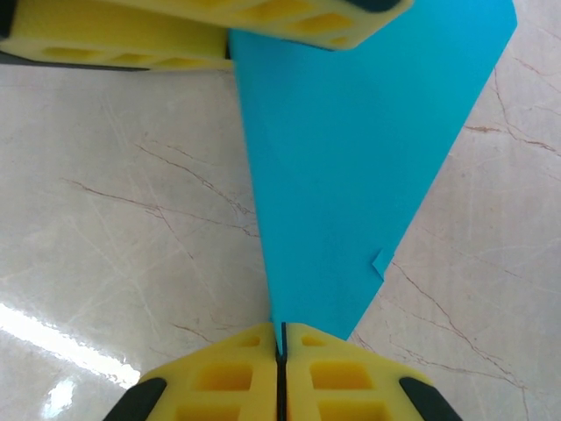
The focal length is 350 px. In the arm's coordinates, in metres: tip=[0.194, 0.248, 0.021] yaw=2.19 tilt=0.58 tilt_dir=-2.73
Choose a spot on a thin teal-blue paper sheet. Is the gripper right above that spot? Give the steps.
Thin teal-blue paper sheet: at (351, 131)
Where the gripper would land: (275, 329)
Gap right in the image ~ 0.024 m
Gap up in the image ~ 0.061 m
Image right, in the arm's axes = (cos(yaw), sin(yaw)) = (cos(2.19), sin(2.19)) = (-0.580, 0.814)
Image up, in the arm's axes = (-sin(yaw), cos(yaw)) = (-0.814, -0.580)
Move = gap right * image right + gap up * image up = 0.024 * (-0.580, 0.814) + 0.061 * (-0.814, -0.580) = (-0.064, -0.016) m
New position = tip + move = (0.194, 0.248) + (-0.064, -0.016) = (0.130, 0.232) m
Length of the move = sqrt((-0.064)**2 + (-0.016)**2) = 0.066 m
Lined up (within 0.02 m)? 0.066 >= 0.02, so no
